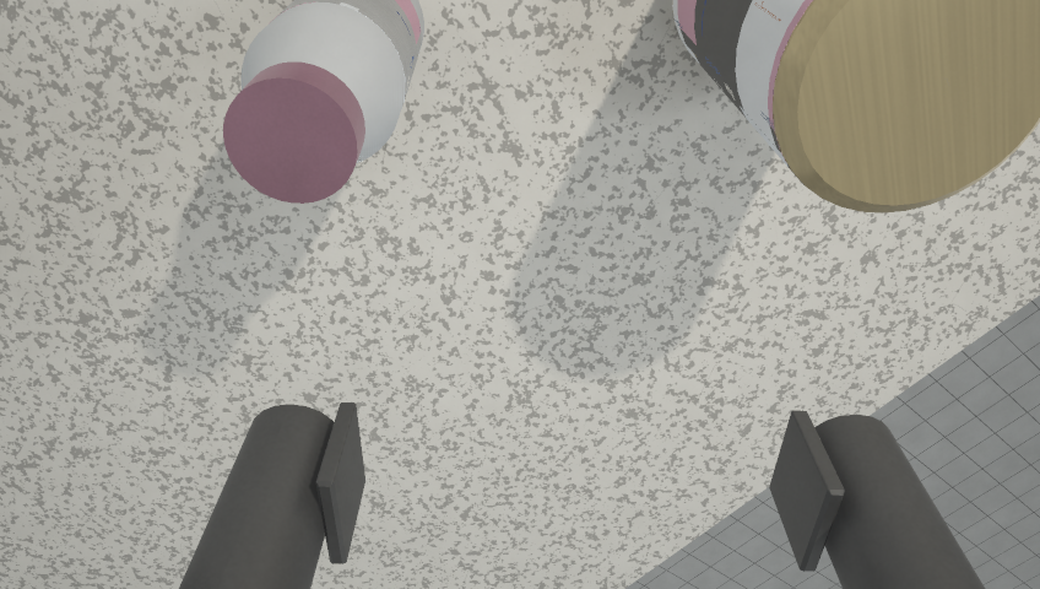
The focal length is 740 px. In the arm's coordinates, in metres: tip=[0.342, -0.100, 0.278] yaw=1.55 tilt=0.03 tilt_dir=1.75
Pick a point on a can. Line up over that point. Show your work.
Can: at (876, 88)
Where the gripper would land: (522, 64)
Gap right in the picture ~ 0.073 m
Gap up in the picture ~ 0.030 m (measured parallel to the ground, though from here the point appears below the landing spot)
Picture right, in the arm's axes = (cos(yaw), sin(yaw)) = (cos(1.55), sin(1.55)) = (0.021, 1.000)
Picture up, in the arm's axes = (-sin(yaw), cos(yaw)) = (-1.000, 0.021)
Move = gap right * picture right + gap up * picture up = 0.073 * (0.021, 1.000) + 0.030 * (-1.000, 0.021) = (-0.028, 0.074) m
Goal = tip + move = (0.342, -0.100) + (-0.028, 0.074) = (0.314, -0.026) m
Length of the move = sqrt((-0.028)**2 + 0.074**2) = 0.079 m
Lined up before moving (within 0.02 m)? 0.079 >= 0.02, so no
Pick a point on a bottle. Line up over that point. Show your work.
Bottle: at (321, 93)
Where the gripper would land: (522, 64)
Gap right in the picture ~ -0.050 m
Gap up in the picture ~ 0.026 m (measured parallel to the ground, though from here the point appears below the landing spot)
Picture right, in the arm's axes = (cos(yaw), sin(yaw)) = (cos(1.55), sin(1.55)) = (0.021, 1.000)
Picture up, in the arm's axes = (-sin(yaw), cos(yaw)) = (-1.000, 0.021)
Move = gap right * picture right + gap up * picture up = -0.050 * (0.021, 1.000) + 0.026 * (-1.000, 0.021) = (-0.027, -0.049) m
Goal = tip + move = (0.342, -0.100) + (-0.027, -0.049) = (0.315, -0.149) m
Length of the move = sqrt((-0.027)**2 + (-0.049)**2) = 0.056 m
Lined up before moving (within 0.02 m)? 0.056 >= 0.02, so no
